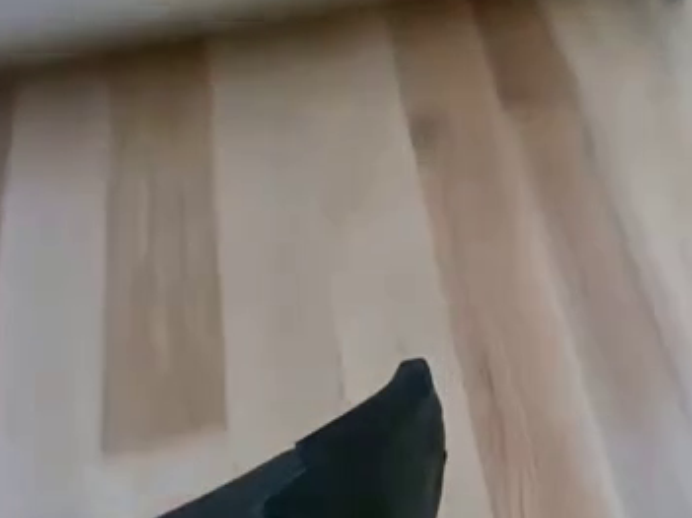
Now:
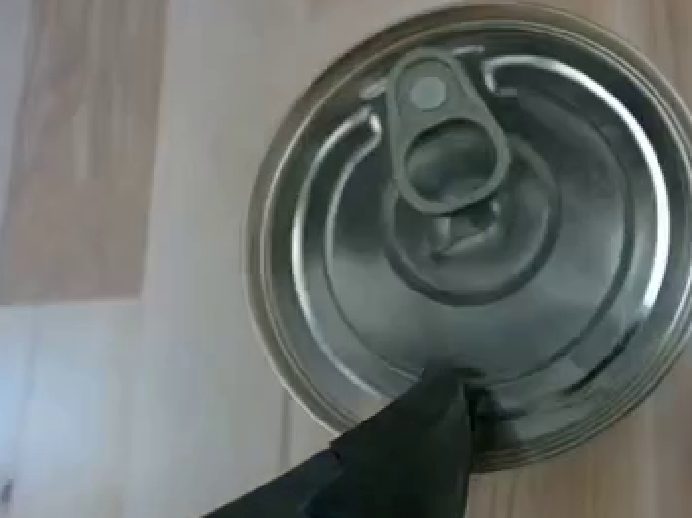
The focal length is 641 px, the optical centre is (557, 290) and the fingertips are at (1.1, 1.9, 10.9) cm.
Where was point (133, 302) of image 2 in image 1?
[220, 432]
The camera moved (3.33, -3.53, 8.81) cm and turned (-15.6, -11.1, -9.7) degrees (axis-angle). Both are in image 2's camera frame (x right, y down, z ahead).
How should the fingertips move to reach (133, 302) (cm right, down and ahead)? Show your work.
In image 1: (220, 432)
Lens distortion: small
Corrected for the turn = (220, 432) rotated by (15.6, 11.1, 9.7) degrees = (365, 208)
Shift in x = 365 - 133 = 232 px
Pixels from centre = 365 - 557 = -192 px
Depth = (focal length · move right - pixels from centre · move ahead) / shift = (641 · 3.33 - (-192) · 8.81) / 232 = (2134.53 - (-1691.52)) / 232 = 3826.05 / 232 = 16.5 cm
Right of the camera ≈ -11.1 cm
Down from the camera ≈ 0.3 cm
Offset = (right, down, depth) - fingertips = (-11.1, 0.3, 16.5) - (1.1, 1.9, 10.9) = (-12.2, -1.6, 5.6) cm
Would the fingertips close on that exact spot? no
